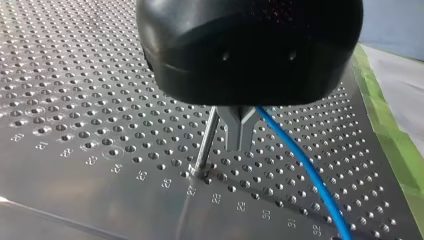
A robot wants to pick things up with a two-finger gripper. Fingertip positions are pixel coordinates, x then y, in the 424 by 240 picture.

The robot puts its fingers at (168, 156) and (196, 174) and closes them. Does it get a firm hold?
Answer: No

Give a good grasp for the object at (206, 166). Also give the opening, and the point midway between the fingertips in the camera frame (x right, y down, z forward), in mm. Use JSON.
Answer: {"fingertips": [[187, 140], [224, 150]], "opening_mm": 30, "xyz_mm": [-7, 12, 237]}

